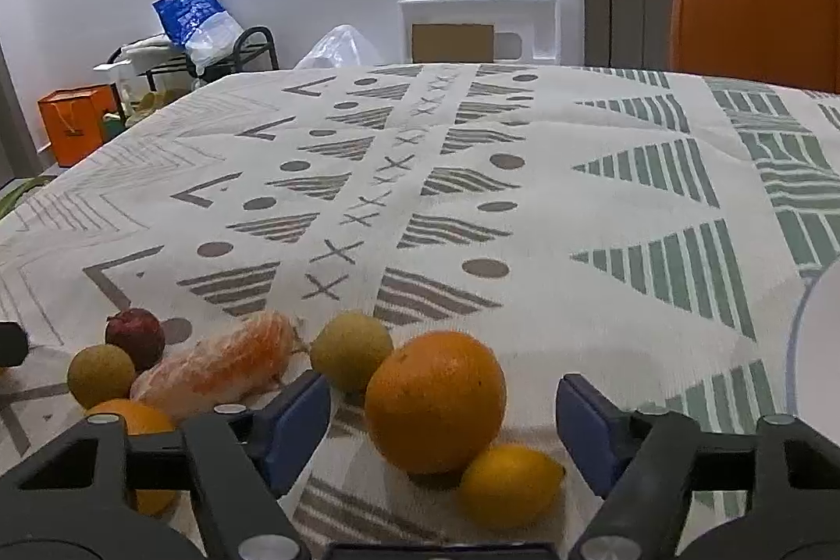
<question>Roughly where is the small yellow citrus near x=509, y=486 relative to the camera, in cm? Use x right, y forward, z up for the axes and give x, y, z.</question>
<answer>(1.7, 14.1, -6.3)</answer>
